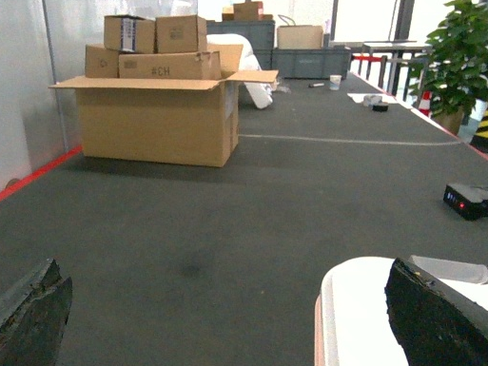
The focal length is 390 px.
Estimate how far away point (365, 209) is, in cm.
86.4
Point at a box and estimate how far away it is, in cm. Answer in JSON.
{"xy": [128, 32], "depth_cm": 108.4}
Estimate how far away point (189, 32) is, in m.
1.063
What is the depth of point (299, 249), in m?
0.716
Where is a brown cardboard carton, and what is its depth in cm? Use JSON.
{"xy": [101, 60], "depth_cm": 114.2}
